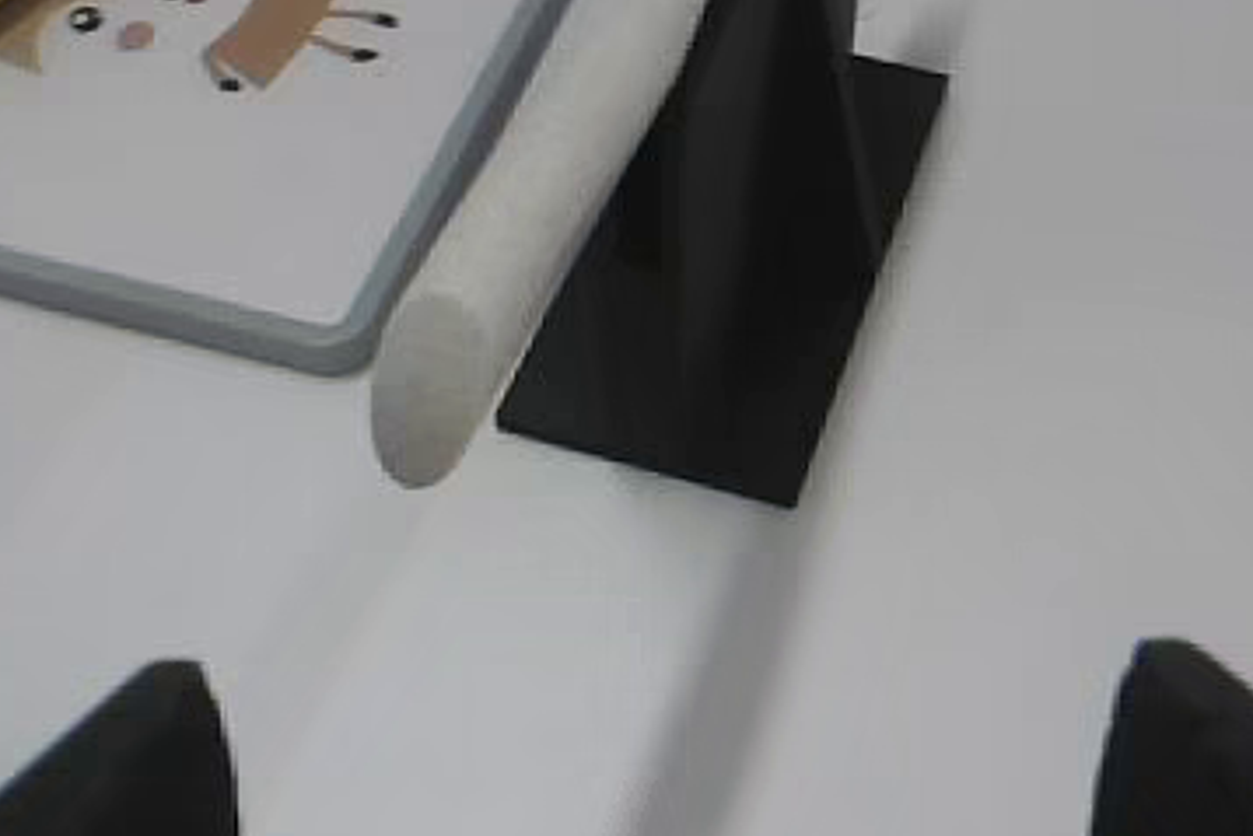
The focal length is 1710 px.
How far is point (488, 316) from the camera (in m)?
0.259
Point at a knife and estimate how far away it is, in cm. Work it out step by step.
Pixel: (565, 215)
Endpoints: (558, 67), (652, 120)
Apparent size = √((652 - 558)² + (120 - 67)²) = 108 px
Physical size ≈ 1.9 cm
Distance from the camera = focal length · physical size / apparent size = 1710 · 1.9 / 108 = 30.1 cm
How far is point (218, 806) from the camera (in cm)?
11.3
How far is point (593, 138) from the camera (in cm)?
28.4
